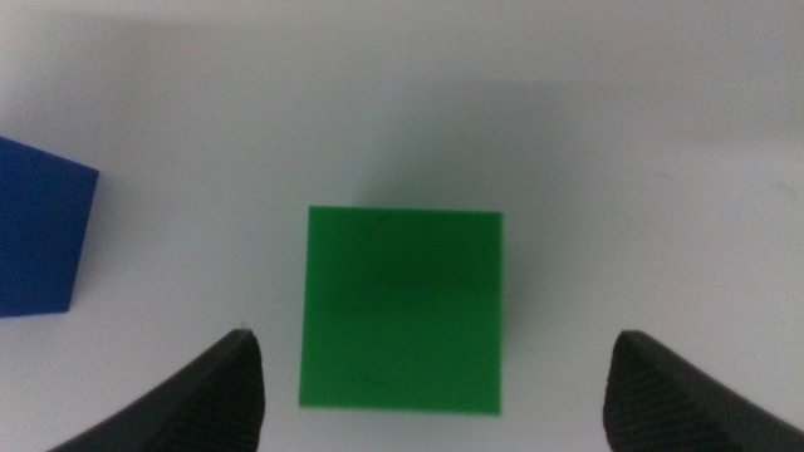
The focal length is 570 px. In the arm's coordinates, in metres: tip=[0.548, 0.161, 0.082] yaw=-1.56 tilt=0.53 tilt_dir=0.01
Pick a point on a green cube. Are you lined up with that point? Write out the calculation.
Green cube: pixel (400, 344)
Spot straight below the gripper: (425, 374)
Error right in the image ≈ -0.006 m
Error up in the image ≈ 0.007 m
Image right, in the arm's axes = (cos(yaw), sin(yaw)) = (cos(-1.56), sin(-1.56)) = (0.011, -1.000)
Image up, in the arm's axes = (-sin(yaw), cos(yaw)) = (1.000, 0.011)
Move = error right * image right + error up * image up = -0.006 * (0.011, -1.000) + 0.007 * (1.000, 0.011) = (0.007, 0.006) m
Target = tip + move = (0.548, 0.161) + (0.007, 0.006) = (0.555, 0.167) m
Distance to move = sqrt(0.007^2 + 0.006^2) = 0.009 m
Lined up (within 0.02 m)? 0.009 < 0.02, so yes
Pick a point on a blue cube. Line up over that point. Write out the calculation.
Blue cube: pixel (45, 182)
Spot straight below the gripper: (425, 374)
Error right in the image ≈ -0.110 m
Error up in the image ≈ 0.053 m
Image right, in the arm's axes = (cos(yaw), sin(yaw)) = (cos(-1.56), sin(-1.56)) = (0.011, -1.000)
Image up, in the arm's axes = (-sin(yaw), cos(yaw)) = (1.000, 0.011)
Move = error right * image right + error up * image up = -0.110 * (0.011, -1.000) + 0.053 * (1.000, 0.011) = (0.052, 0.111) m
Target = tip + move = (0.548, 0.161) + (0.052, 0.111) = (0.600, 0.272) m
Distance to move = sqrt(0.052^2 + 0.111^2) = 0.123 m
Lined up before the move (within 0.02 m)? 0.123 >= 0.02, so no
